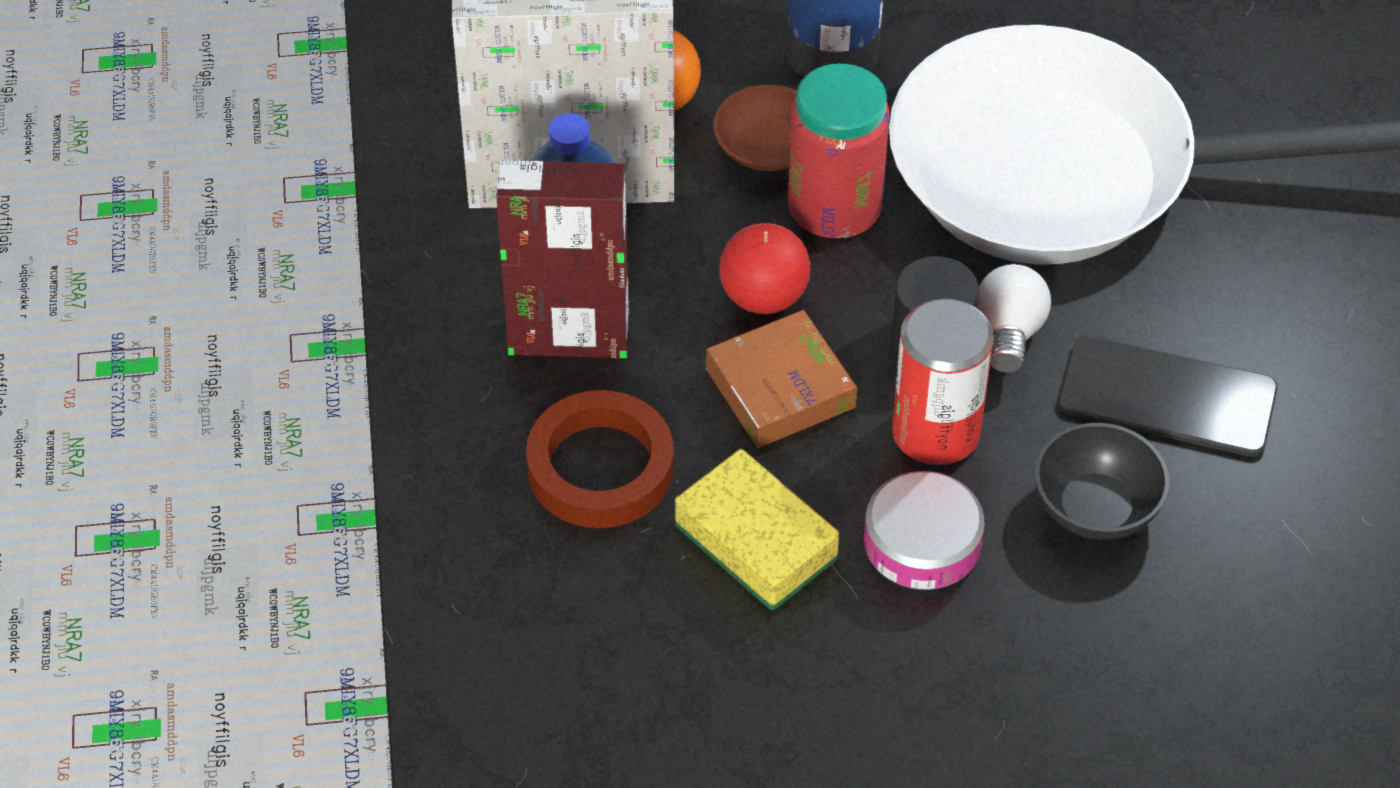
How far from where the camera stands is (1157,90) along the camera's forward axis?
234.9cm

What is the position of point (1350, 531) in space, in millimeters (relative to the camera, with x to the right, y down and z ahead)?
(474, 100, 2135)

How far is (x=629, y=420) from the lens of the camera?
217.2 cm

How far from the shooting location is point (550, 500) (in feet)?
6.99

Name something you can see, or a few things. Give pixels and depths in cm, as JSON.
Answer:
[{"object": "box", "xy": [566, 74], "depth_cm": 220.3}]

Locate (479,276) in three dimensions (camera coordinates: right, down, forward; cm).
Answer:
(-17.1, -9.1, 227.8)

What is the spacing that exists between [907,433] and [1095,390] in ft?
0.52

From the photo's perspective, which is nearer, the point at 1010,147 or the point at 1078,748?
the point at 1078,748

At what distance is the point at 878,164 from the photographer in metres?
2.25

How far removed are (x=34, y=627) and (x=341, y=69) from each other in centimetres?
84.2

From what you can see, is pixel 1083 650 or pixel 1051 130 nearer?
pixel 1083 650

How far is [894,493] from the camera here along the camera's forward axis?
2.11 meters

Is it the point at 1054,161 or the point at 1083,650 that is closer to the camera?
the point at 1083,650

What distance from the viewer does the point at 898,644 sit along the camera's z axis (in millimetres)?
2074

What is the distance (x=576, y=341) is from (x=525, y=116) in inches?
7.02

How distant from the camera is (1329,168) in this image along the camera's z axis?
234.8cm

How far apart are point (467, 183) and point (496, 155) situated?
0.04 metres

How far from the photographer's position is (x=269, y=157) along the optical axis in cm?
345.8
